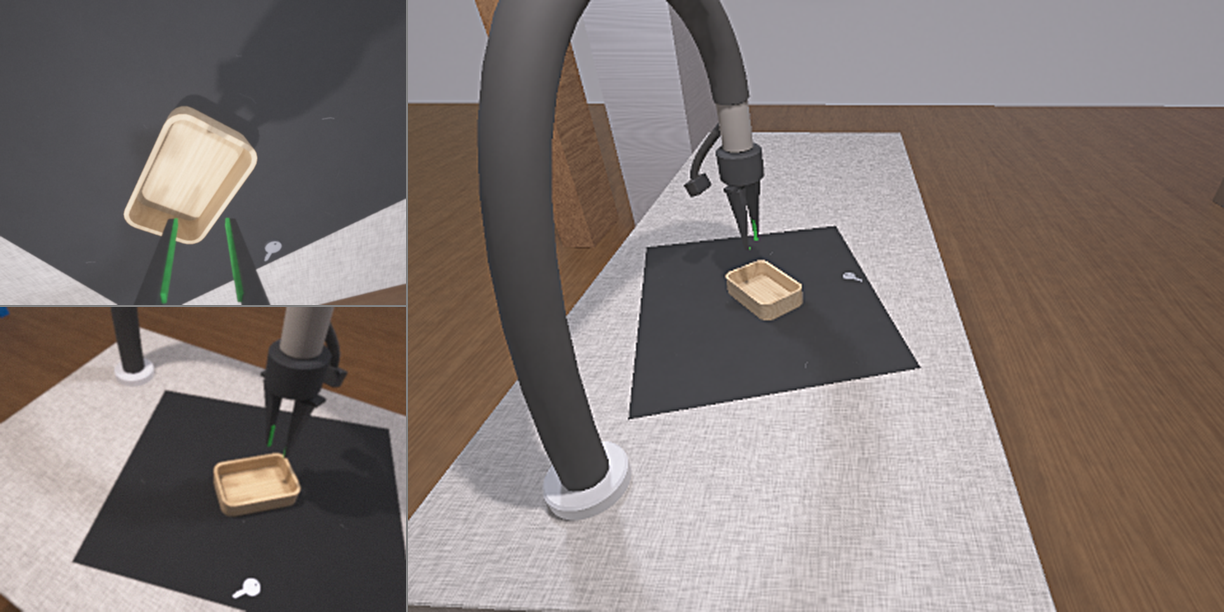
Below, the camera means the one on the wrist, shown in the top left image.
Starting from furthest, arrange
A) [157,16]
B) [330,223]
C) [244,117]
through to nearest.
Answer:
[330,223] → [244,117] → [157,16]

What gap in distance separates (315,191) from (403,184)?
4.30 inches

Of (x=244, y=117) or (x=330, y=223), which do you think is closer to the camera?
(x=244, y=117)

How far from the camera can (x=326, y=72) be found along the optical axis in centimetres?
16.6

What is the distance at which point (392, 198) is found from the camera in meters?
0.232

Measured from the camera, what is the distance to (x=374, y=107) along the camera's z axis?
0.598ft

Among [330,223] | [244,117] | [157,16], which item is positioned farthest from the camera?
[330,223]

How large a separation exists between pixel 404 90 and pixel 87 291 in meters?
0.464

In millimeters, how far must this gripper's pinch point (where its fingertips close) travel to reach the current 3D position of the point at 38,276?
304

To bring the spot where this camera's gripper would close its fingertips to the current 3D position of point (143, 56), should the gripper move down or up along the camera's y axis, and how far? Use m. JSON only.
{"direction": "up", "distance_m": 0.120}

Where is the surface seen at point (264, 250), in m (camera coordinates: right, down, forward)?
(0.086, 0.138, 0.260)

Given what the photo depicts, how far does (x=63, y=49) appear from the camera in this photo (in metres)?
0.148

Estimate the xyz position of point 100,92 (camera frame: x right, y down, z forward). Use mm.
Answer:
(-90, -53, 163)

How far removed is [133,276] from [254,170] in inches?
9.21

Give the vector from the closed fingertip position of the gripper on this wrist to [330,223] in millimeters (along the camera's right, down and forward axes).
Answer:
(170, 53, 137)

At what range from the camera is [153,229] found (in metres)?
0.190

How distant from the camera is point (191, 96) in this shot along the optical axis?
16.9 centimetres

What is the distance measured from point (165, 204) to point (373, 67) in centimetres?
24.5

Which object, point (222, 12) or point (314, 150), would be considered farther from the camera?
point (314, 150)

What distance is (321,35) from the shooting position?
0.154m

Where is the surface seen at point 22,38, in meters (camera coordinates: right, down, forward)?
(-0.141, -0.089, 0.144)

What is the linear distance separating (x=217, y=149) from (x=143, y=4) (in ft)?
0.433

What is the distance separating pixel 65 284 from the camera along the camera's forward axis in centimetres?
26.9

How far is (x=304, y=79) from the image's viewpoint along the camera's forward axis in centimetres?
16.8

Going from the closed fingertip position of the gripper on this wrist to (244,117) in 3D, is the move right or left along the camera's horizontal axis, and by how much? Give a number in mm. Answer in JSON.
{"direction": "right", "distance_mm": 41}

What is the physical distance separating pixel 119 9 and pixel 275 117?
159 millimetres
